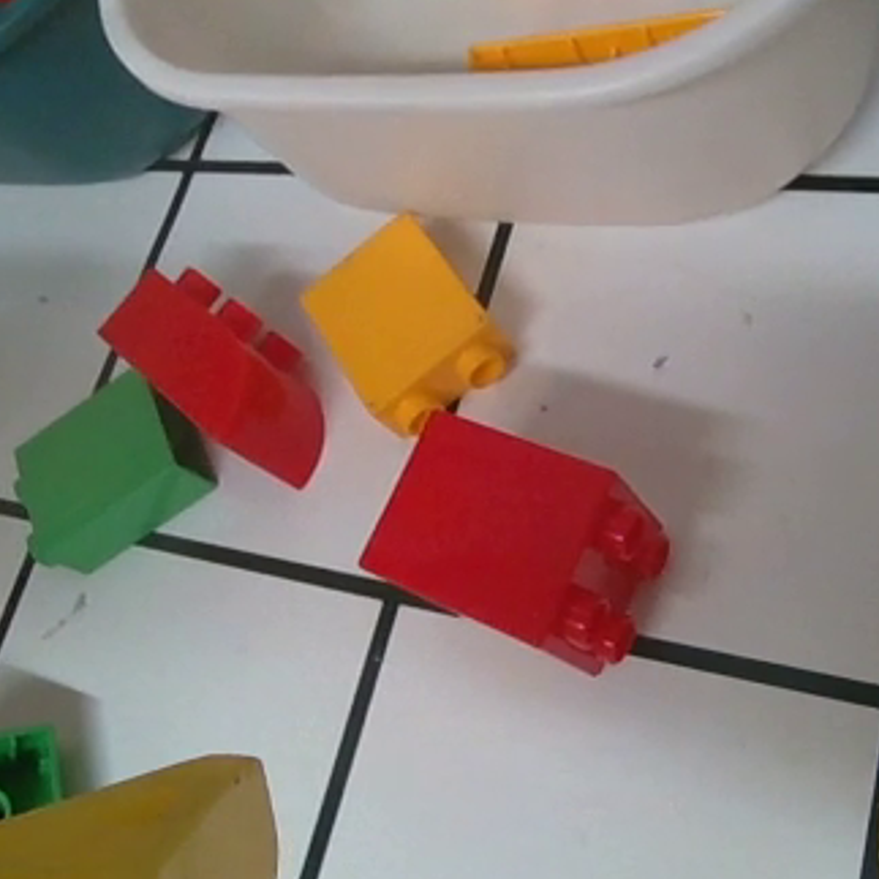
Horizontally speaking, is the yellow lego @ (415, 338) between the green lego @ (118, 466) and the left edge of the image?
No

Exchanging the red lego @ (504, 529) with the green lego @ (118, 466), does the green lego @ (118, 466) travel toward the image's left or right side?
Right

